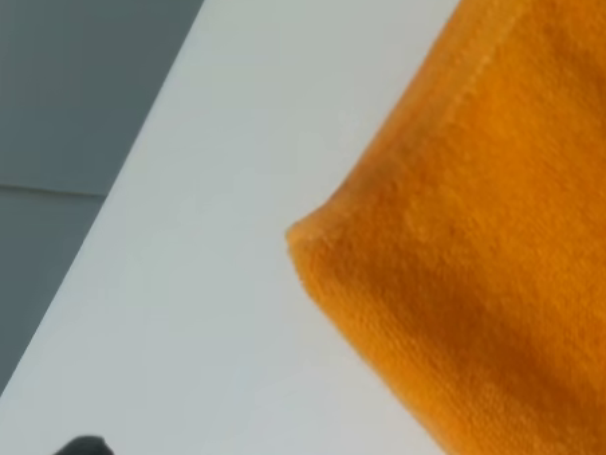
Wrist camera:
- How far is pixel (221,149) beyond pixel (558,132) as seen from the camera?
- 3.5 in
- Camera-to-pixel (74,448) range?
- 4.0 in
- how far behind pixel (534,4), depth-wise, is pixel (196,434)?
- 3.4 in
